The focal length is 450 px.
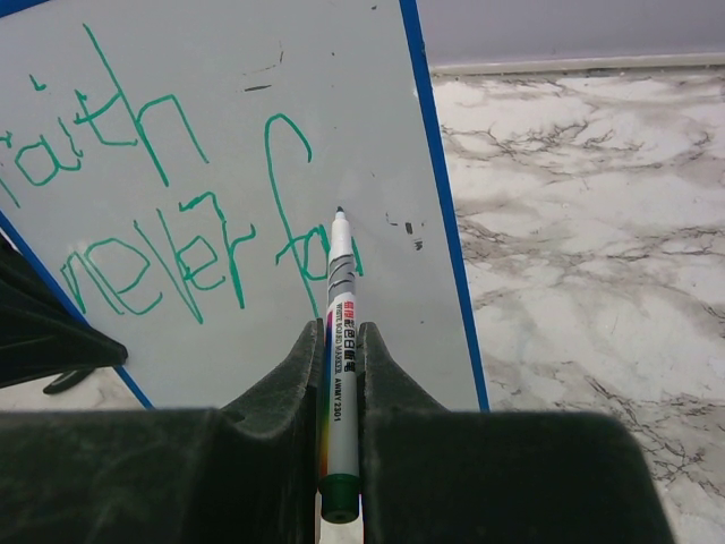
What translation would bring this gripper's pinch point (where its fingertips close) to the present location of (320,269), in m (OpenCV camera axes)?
(-0.017, -0.023, 0.067)

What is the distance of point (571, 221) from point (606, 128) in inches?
4.72

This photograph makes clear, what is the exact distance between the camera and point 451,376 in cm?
25.2

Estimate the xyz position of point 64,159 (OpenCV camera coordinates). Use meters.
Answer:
(-0.131, -0.051, 0.190)

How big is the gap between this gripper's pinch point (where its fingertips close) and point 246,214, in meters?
0.086

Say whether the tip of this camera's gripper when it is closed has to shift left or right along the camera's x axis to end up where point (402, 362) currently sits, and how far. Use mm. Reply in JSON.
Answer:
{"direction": "right", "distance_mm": 26}

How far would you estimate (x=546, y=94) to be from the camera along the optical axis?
0.473 meters

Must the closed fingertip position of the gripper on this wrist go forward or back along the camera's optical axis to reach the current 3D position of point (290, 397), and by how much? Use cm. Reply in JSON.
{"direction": "back", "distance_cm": 6.3}

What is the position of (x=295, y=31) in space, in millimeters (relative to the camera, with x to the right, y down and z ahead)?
(-25, -87, 157)

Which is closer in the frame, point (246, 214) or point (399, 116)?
point (399, 116)

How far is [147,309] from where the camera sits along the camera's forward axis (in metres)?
0.237

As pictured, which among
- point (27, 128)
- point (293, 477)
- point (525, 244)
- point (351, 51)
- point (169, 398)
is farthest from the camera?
point (525, 244)

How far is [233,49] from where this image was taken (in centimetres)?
16.2

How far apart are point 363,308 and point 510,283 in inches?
7.23

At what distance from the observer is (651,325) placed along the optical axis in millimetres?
318

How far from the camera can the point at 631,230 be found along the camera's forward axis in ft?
1.190

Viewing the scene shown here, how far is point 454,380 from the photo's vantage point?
254 mm

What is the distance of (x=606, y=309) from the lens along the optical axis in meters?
0.333

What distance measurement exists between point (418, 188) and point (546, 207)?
0.826 ft

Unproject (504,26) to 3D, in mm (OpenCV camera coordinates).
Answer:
(157, -282, 499)

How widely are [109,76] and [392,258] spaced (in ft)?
0.452

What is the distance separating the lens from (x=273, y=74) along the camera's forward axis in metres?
0.166

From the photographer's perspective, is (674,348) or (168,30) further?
(674,348)

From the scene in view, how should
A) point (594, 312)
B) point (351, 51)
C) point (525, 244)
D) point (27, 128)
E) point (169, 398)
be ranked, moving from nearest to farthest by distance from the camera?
point (351, 51), point (27, 128), point (169, 398), point (594, 312), point (525, 244)

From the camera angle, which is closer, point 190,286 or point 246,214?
point 246,214

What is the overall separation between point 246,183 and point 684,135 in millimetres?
410
